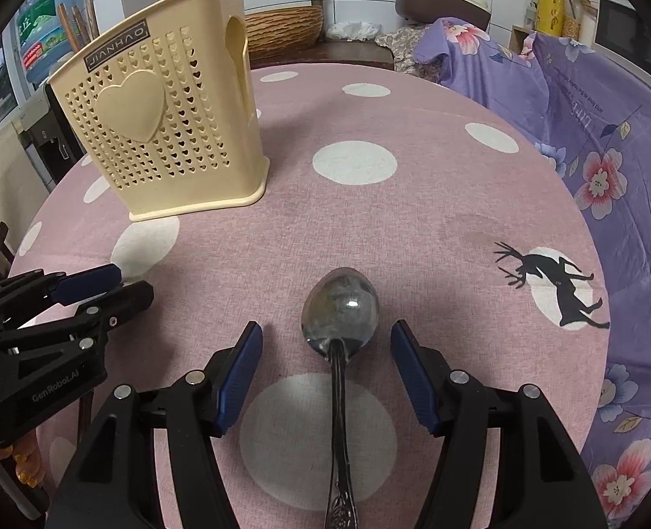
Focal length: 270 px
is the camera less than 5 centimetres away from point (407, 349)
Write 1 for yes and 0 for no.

0

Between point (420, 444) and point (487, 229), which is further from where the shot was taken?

point (487, 229)

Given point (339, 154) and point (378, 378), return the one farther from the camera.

point (339, 154)

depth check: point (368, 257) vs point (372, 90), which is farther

point (372, 90)

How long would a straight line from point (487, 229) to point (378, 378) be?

12.6 centimetres

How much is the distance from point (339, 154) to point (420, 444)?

21.7 centimetres

